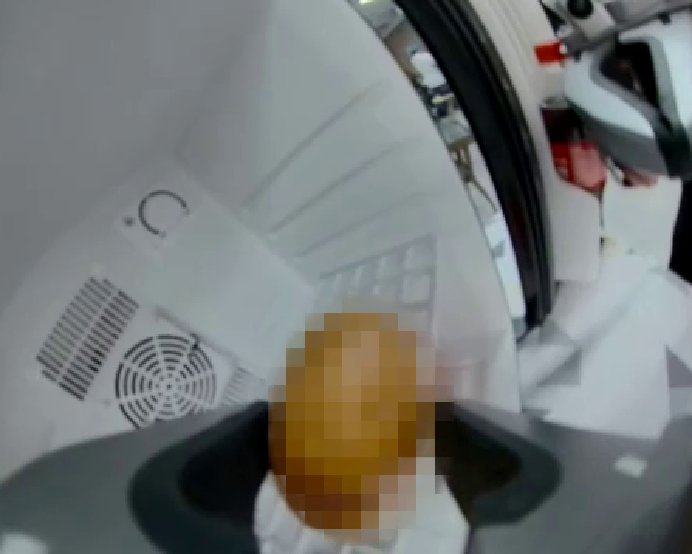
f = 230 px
Depth estimate for the golden fruit located at column 352, row 417, please. In millimetres, please. Use a full sentence.

From the lens, the golden fruit located at column 352, row 417 is about 63 millimeters away.

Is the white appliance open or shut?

Open

From where the camera is, is the spot at pixel column 519, row 297 the more distant one compared to the spot at pixel column 344, row 191? Write 1 for yes and 0 for no.

1

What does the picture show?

A gripper holds a pixelated golden-brown object in front of a white, fridge-like interior with round and slotted vents.

Could you estimate how far the spot at pixel column 400, row 243 is from the camera (millimetres)? Use a full sentence.

The spot at pixel column 400, row 243 has a depth from the camera of 206 millimeters.

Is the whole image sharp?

No, it is somewhat soft overall, and a patch near the lower middle is heavily pixelated.

